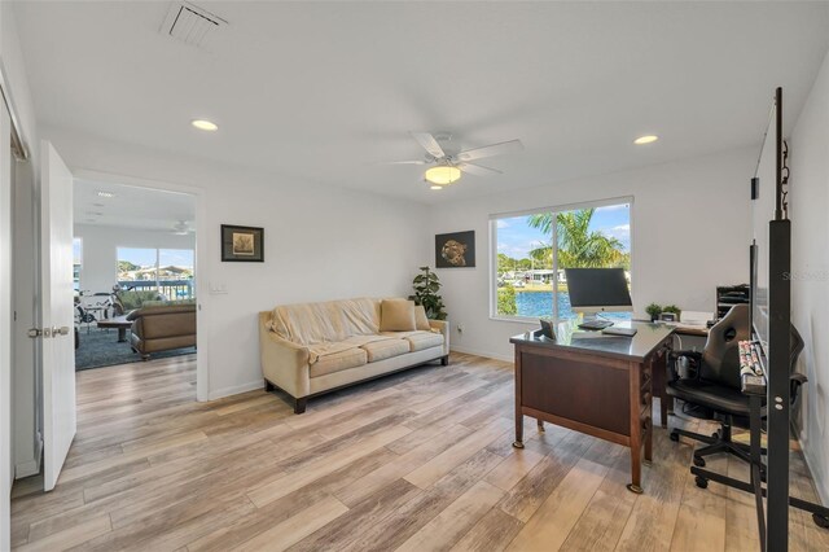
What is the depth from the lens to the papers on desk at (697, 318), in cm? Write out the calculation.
Edges: (679, 317), (713, 319)
Physical span across the view ≈ 31.2 cm
Span in the image = √((713 - 679)² + (319 - 317)²) = 34 px
Focal length ≈ 350 px
Distance from the camera = focal length × physical span / span in the image = 350 × 31.2 / 34 = 321.2 cm
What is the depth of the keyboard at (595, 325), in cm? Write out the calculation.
Edges: (578, 325), (613, 324)
Physical span across the view ≈ 29.9 cm
Span in the image = √((613 - 578)² + (325 - 324)²) = 35 px
Distance from the camera = focal length × physical span / span in the image = 350 × 29.9 / 35 = 299.0 cm
